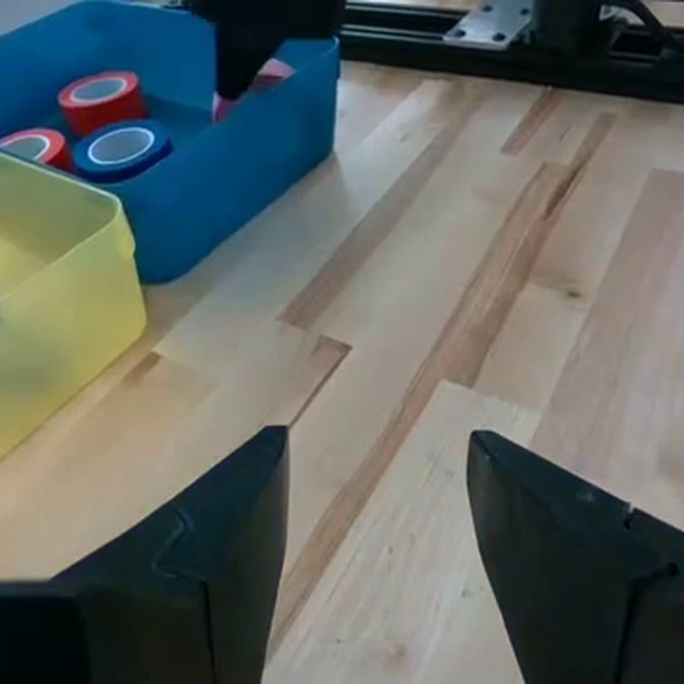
From the camera's view, the hand is located, with respect to the tape rolls at column 122, row 147, on the right.
As seen in the photo, from the gripper the yellow bin at column 35, row 325 is off to the left.
The vertical direction in the image that takes the gripper toward the tape rolls at column 122, row 147 is up.
The tape rolls at column 122, row 147 is the target; the vertical direction the yellow bin at column 35, row 325 needs to travel in the image is up.
